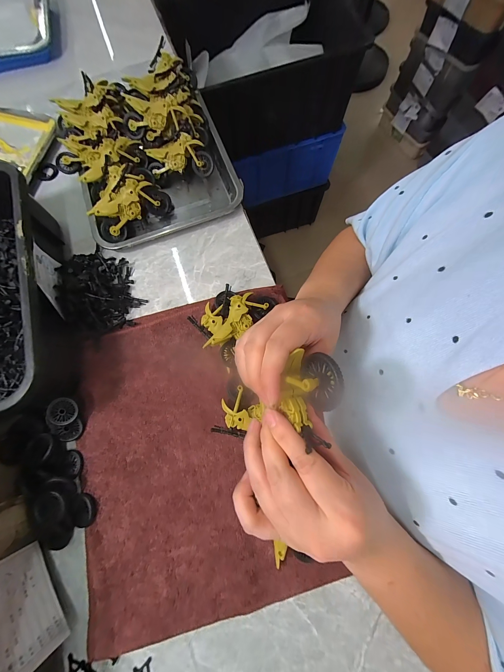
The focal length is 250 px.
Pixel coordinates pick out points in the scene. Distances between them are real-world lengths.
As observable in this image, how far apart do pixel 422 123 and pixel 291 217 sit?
33.68 inches

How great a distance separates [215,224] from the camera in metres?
0.44

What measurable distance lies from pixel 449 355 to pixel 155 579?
1.309 feet

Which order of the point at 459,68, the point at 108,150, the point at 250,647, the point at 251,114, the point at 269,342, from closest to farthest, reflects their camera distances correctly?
the point at 269,342
the point at 250,647
the point at 108,150
the point at 251,114
the point at 459,68

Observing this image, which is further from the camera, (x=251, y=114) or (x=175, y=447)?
(x=251, y=114)

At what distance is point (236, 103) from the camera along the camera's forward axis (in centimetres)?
72.3

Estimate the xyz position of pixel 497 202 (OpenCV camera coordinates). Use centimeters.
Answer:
(17.0, -9.3, 17.4)

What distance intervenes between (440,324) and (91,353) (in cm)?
42.8

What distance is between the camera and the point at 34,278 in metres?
0.32

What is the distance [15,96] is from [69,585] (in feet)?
3.09

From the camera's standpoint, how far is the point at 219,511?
1.036ft

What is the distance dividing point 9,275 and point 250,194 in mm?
898

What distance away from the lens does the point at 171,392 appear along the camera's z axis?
1.185 ft

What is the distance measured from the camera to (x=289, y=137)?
0.87 metres

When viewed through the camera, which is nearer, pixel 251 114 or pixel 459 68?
pixel 251 114

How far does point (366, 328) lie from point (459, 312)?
8.1cm

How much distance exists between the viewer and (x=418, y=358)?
20.2 centimetres

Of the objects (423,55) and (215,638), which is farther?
(423,55)

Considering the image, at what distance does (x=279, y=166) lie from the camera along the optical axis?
0.97m

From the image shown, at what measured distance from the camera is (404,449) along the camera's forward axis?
208 mm

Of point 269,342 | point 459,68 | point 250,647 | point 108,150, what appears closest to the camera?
point 269,342

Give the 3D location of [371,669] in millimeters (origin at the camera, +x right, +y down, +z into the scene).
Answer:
(133, 372, 280)

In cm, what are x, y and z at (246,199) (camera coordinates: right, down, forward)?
(-2.5, -58.6, 108.1)
